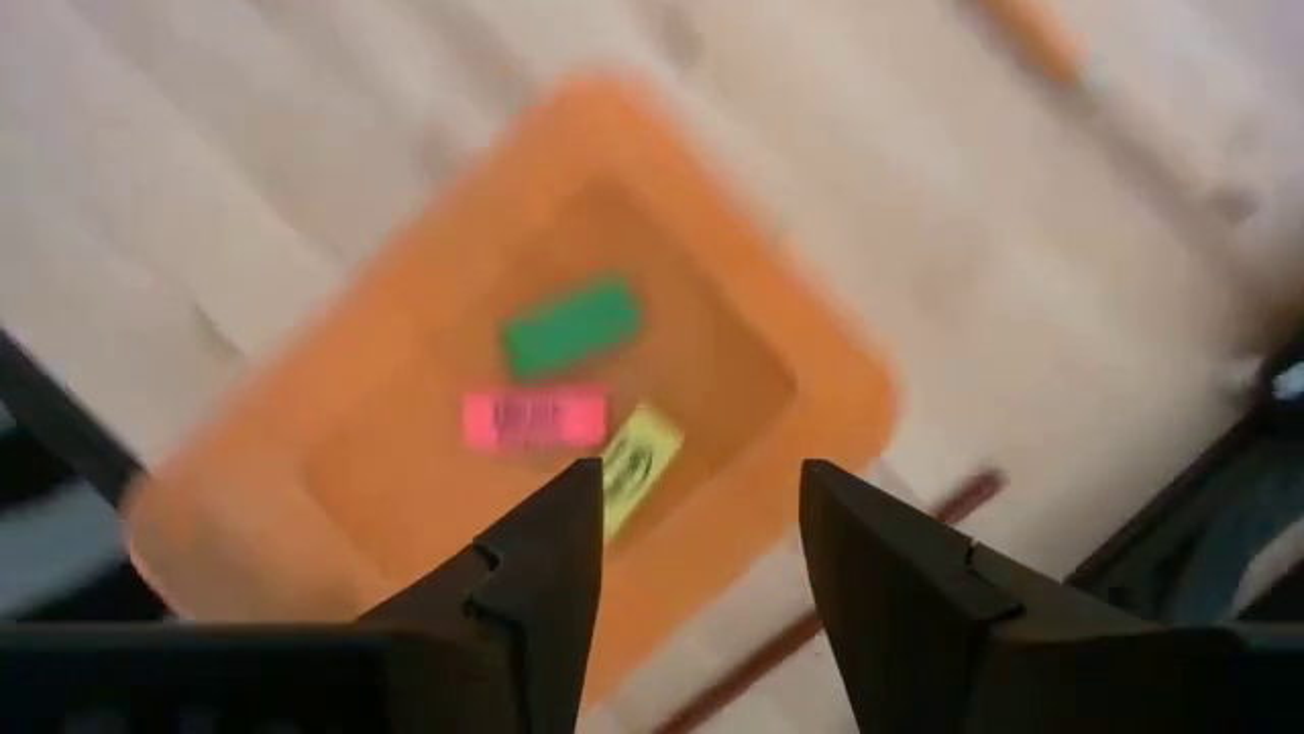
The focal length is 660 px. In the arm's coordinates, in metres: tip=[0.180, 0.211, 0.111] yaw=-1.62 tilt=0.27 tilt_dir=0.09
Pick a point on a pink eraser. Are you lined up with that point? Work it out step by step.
Pink eraser: pixel (514, 418)
Spot straight below the gripper: (690, 392)
Gap right in the image ≈ -0.061 m
Gap up in the image ≈ -0.009 m
Image right, in the arm's axes = (cos(yaw), sin(yaw)) = (cos(-1.62), sin(-1.62)) = (-0.049, -0.999)
Image up, in the arm's axes = (-sin(yaw), cos(yaw)) = (0.999, -0.049)
Move = gap right × image right + gap up × image up = -0.061 × (-0.049, -0.999) + (-0.009) × (0.999, -0.049) = (-0.006, 0.061) m
Target = tip + move = (0.180, 0.211) + (-0.006, 0.061) = (0.174, 0.272) m
Distance to move = √((-0.006)² + 0.061²) = 0.061 m
Lined up (within 0.02 m)? 0.061 ≥ 0.02, so no
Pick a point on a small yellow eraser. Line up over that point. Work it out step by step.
Small yellow eraser: pixel (644, 445)
Spot straight below the gripper: (690, 392)
Gap right in the image ≈ -0.016 m
Gap up in the image ≈ -0.017 m
Image right, in the arm's axes = (cos(yaw), sin(yaw)) = (cos(-1.62), sin(-1.62)) = (-0.049, -0.999)
Image up, in the arm's axes = (-sin(yaw), cos(yaw)) = (0.999, -0.049)
Move = gap right × image right + gap up × image up = -0.016 × (-0.049, -0.999) + (-0.017) × (0.999, -0.049) = (-0.016, 0.017) m
Target = tip + move = (0.180, 0.211) + (-0.016, 0.017) = (0.164, 0.228) m
Distance to move = √((-0.016)² + 0.017²) = 0.023 m
Already lined up (within 0.02 m)? 0.023 ≥ 0.02, so no
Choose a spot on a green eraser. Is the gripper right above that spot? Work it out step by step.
Green eraser: pixel (581, 325)
Spot straight below the gripper: (690, 392)
Gap right in the image ≈ -0.038 m
Gap up in the image ≈ 0.023 m
Image right, in the arm's axes = (cos(yaw), sin(yaw)) = (cos(-1.62), sin(-1.62)) = (-0.049, -0.999)
Image up, in the arm's axes = (-sin(yaw), cos(yaw)) = (0.999, -0.049)
Move = gap right × image right + gap up × image up = -0.038 × (-0.049, -0.999) + 0.023 × (0.999, -0.049) = (0.025, 0.037) m
Target = tip + move = (0.180, 0.211) + (0.025, 0.037) = (0.205, 0.248) m
Distance to move = √(0.025² + 0.037²) = 0.045 m
Lined up (within 0.02 m)? 0.045 ≥ 0.02, so no
